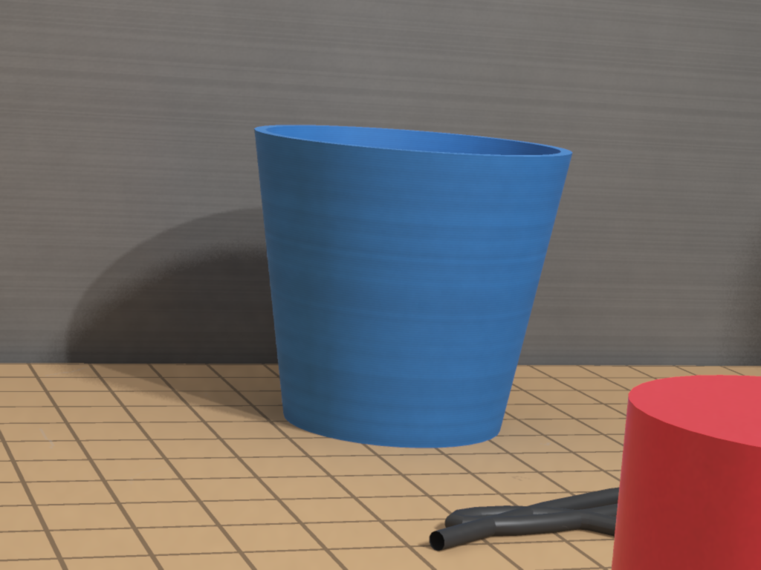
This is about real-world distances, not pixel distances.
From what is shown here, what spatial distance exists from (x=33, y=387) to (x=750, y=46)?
0.899ft

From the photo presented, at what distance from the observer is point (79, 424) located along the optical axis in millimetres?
442

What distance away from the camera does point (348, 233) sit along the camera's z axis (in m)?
0.43

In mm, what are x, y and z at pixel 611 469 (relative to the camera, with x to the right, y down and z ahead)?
(59, 47, 437)

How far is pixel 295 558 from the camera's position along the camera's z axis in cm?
34.5

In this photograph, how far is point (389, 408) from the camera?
44.0 cm

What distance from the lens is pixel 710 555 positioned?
21.4cm

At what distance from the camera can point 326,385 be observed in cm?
44.4

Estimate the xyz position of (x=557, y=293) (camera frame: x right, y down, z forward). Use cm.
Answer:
(6.0, 0.3, 58.0)

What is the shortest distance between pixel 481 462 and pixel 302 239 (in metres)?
0.07

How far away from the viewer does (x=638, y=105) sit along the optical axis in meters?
0.58

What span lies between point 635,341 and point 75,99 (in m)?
0.21

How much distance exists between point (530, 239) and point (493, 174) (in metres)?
0.03

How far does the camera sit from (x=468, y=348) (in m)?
0.44

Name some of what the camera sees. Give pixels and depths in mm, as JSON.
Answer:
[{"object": "cup", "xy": [403, 276], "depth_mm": 429}]

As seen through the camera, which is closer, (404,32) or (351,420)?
(351,420)

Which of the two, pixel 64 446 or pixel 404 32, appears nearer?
pixel 64 446

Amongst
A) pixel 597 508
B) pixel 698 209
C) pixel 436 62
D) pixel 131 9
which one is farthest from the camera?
pixel 698 209
